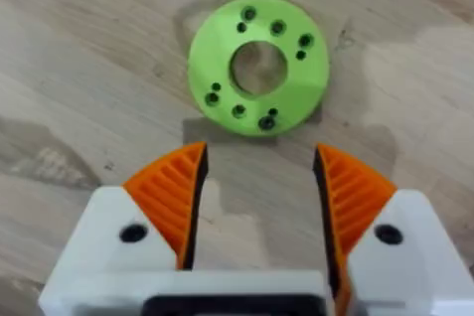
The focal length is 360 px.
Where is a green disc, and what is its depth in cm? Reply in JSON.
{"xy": [253, 18], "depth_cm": 21.7}
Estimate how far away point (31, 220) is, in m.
0.287
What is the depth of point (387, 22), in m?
0.230
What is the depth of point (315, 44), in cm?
21.7
